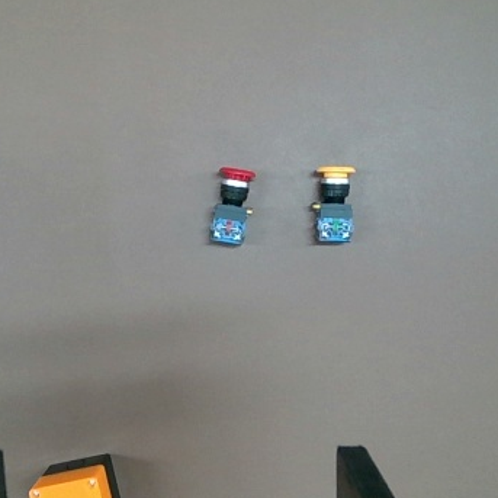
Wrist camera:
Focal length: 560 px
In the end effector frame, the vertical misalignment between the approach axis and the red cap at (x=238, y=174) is 3.6 inches up.
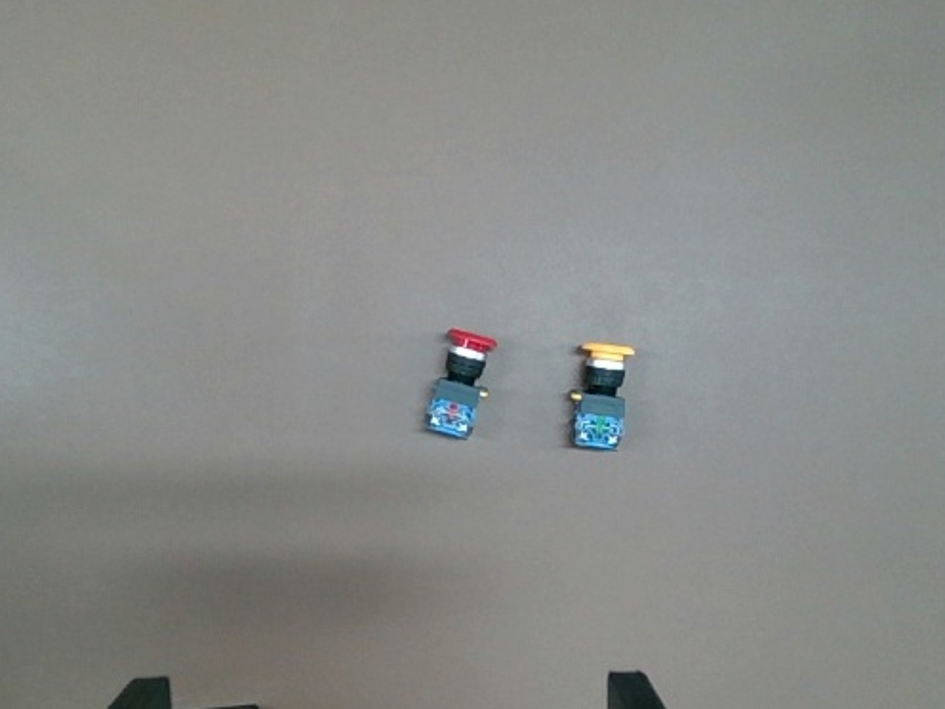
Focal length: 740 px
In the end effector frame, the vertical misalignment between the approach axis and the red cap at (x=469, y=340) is 2.9 inches up.
